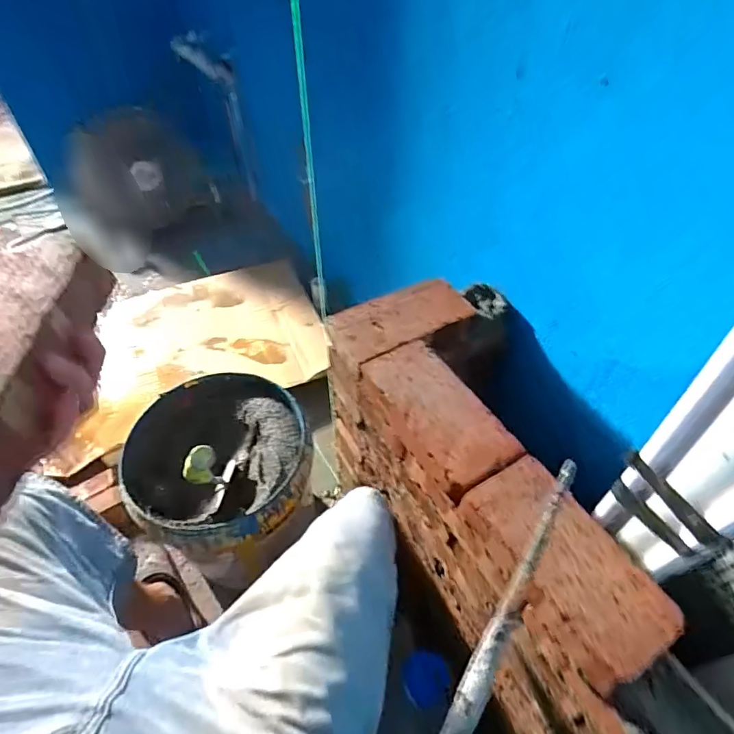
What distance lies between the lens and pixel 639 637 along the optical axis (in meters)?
0.456

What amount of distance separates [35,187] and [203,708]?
76.28 inches

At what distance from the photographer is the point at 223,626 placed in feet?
1.677

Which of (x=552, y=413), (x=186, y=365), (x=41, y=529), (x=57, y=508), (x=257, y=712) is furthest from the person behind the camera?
(x=186, y=365)

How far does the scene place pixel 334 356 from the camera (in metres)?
0.759

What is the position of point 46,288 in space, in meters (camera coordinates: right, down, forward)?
(-0.216, -0.053, 0.323)

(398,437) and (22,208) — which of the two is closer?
(398,437)

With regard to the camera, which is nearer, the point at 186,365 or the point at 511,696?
the point at 511,696

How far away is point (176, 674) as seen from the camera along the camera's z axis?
1.483 ft

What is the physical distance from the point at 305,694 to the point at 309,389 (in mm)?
851

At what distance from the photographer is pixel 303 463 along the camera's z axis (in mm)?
792

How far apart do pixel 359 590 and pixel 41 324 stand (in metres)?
0.375

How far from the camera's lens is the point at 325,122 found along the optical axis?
0.786 m

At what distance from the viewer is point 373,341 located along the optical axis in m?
0.709

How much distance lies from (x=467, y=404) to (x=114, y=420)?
94.2 centimetres

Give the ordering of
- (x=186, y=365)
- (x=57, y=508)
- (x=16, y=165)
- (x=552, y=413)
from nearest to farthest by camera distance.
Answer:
1. (x=57, y=508)
2. (x=552, y=413)
3. (x=186, y=365)
4. (x=16, y=165)

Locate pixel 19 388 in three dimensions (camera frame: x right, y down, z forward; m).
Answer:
(-0.202, 0.013, 0.279)

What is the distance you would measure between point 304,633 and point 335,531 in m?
0.118

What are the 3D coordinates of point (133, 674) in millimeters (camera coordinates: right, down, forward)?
(-219, 287, 449)

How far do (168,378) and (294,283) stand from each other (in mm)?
469

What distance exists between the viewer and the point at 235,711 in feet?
1.363

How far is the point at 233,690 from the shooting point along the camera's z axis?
432 millimetres

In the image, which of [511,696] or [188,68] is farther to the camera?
[188,68]
